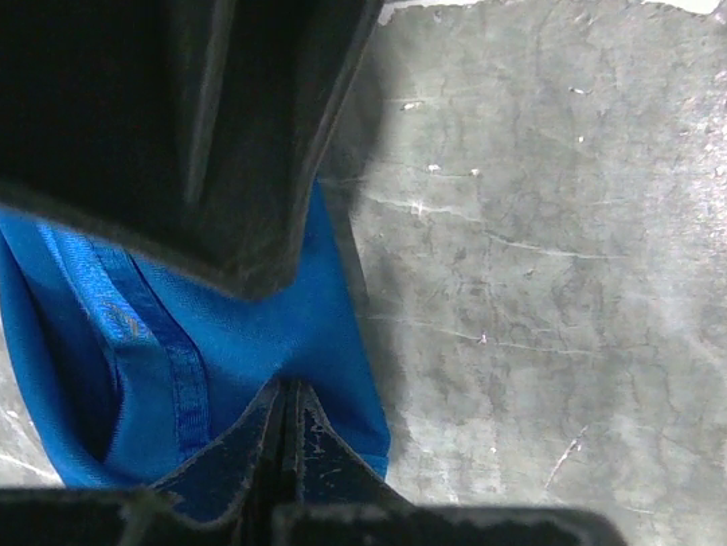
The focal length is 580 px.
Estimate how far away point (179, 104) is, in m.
0.074
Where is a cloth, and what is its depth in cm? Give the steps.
Location: (147, 355)
Endpoints: (10, 354), (357, 330)
Size in the image = √((357 − 10)² + (354 − 330)²) = 348 px
Real size ≈ 9.4 cm
Distance = focal length × real size / size in the image = 580 × 9.4 / 348 = 15.7 cm
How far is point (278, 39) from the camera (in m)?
0.081
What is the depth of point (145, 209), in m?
0.081
